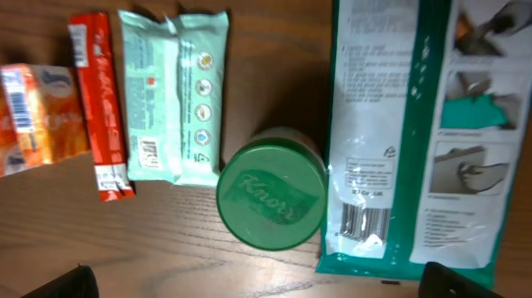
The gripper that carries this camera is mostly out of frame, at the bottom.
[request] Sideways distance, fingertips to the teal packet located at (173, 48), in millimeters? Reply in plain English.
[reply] I'd say 58 mm left.
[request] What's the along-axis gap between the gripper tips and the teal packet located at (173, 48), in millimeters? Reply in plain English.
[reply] That'd be 175 mm.
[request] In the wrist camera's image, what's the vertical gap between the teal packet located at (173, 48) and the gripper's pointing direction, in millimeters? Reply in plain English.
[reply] 59 mm up in the tool frame.
